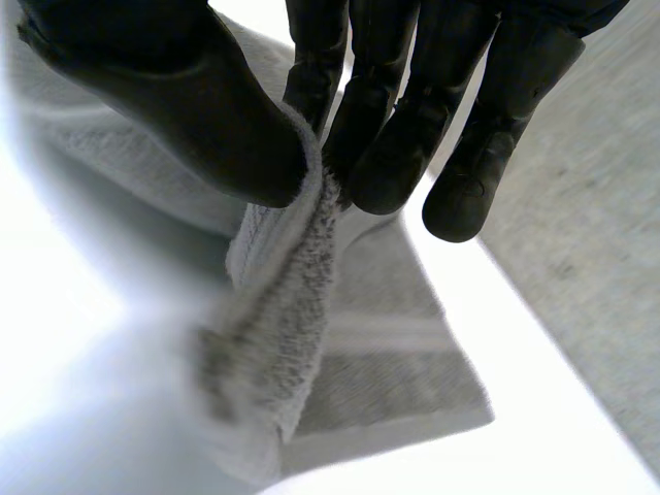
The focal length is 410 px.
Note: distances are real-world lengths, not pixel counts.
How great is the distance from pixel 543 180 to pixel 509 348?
0.255m

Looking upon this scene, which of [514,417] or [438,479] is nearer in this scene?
[438,479]

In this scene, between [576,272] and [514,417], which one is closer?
[514,417]

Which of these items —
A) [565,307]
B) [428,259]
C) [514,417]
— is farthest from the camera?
[565,307]

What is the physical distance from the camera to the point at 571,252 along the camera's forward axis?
560 millimetres

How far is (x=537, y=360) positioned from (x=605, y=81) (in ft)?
1.220

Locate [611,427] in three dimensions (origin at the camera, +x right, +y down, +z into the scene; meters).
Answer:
(0.369, 0.238, 0.521)

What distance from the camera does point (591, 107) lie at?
1.761 feet

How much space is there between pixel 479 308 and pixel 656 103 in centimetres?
33.3

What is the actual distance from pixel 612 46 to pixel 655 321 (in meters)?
0.354

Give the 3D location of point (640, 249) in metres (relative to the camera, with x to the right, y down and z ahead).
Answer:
(0.398, 0.006, 0.509)

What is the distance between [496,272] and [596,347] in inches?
6.28

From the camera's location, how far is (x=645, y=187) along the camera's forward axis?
1.652 ft

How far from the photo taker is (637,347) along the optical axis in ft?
1.693

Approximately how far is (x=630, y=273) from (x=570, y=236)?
0.083m

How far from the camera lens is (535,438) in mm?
388

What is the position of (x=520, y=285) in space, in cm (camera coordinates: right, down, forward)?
(29.1, 6.2, 60.7)

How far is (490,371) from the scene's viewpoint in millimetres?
414

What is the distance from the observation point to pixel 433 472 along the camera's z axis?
28.1cm

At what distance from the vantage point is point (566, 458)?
1.322 ft

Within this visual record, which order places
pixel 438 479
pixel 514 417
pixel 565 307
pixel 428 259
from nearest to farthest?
pixel 438 479 → pixel 514 417 → pixel 428 259 → pixel 565 307

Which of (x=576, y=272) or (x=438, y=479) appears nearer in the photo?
(x=438, y=479)

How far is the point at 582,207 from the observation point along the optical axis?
0.549m
